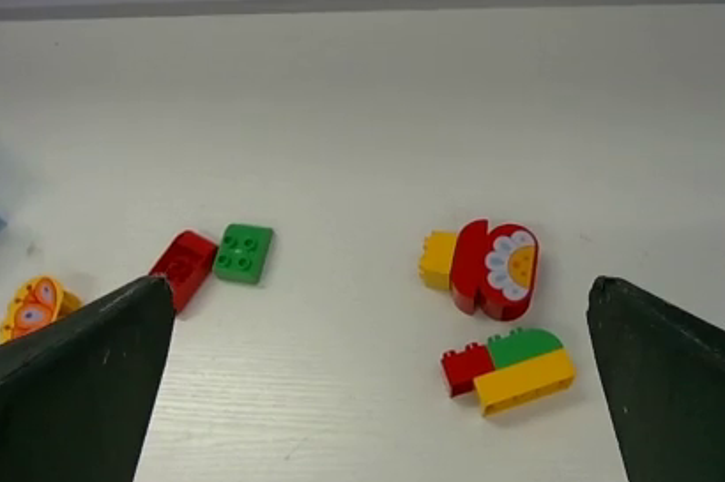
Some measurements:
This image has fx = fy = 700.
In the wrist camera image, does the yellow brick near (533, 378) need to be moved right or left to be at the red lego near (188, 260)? left
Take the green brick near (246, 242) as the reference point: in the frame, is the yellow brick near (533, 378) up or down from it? down
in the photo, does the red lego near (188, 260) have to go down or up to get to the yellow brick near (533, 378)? down
